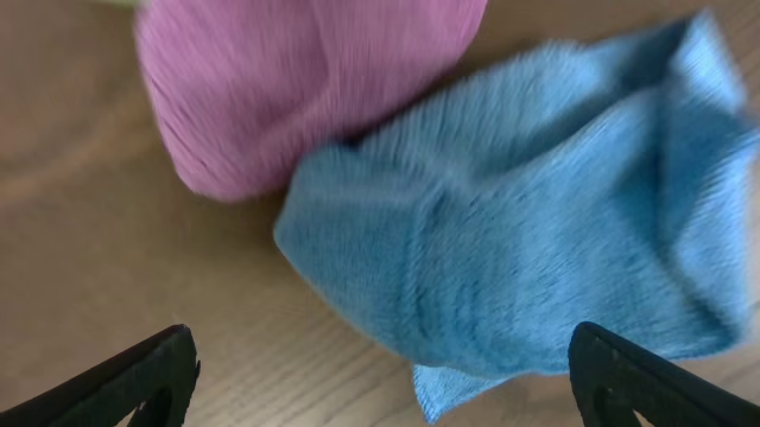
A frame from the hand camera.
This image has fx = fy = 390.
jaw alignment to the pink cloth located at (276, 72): Left by 1.7 in; up by 2.3 in
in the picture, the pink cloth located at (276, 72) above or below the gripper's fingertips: Above
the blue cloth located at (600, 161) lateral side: Right
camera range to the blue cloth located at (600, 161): 6.8 in
